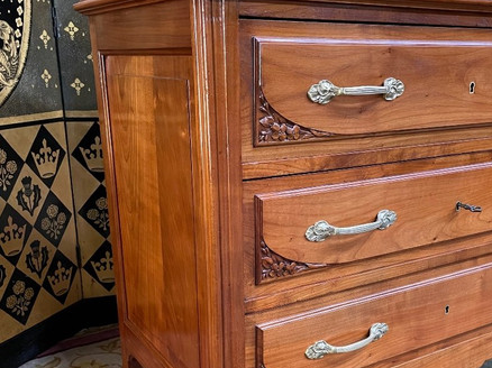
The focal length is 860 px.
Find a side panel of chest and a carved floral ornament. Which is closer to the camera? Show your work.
Side panel of chest: at (156, 203), depth ≈ 143.6 cm
Carved floral ornament: at (282, 127), depth ≈ 125.8 cm
Compare the depths: 125.8 < 143.6
Closer to the camera: carved floral ornament
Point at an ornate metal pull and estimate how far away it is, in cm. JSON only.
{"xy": [334, 90], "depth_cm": 126.8}
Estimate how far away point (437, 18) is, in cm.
135.4
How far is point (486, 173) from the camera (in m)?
1.52
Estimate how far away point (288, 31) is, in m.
1.23
